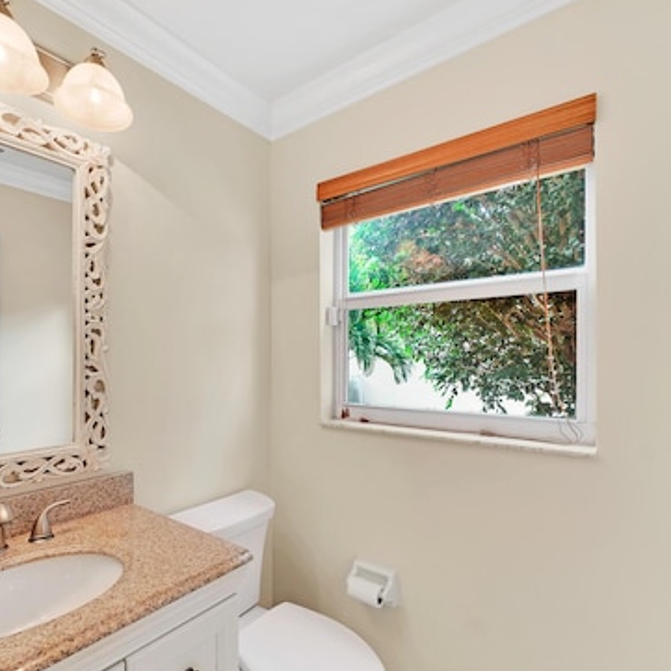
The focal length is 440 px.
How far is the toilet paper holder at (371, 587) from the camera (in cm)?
151.2
